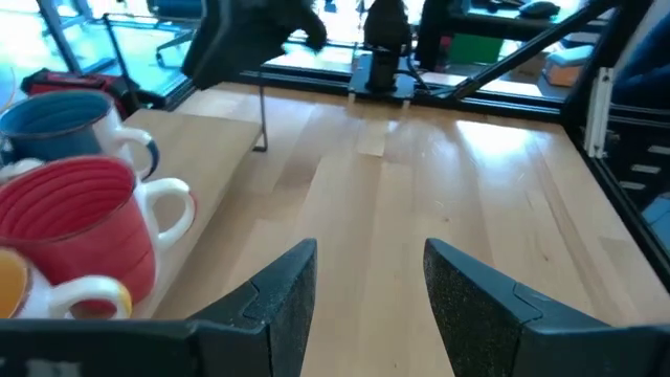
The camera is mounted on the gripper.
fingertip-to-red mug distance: 25.7 centimetres
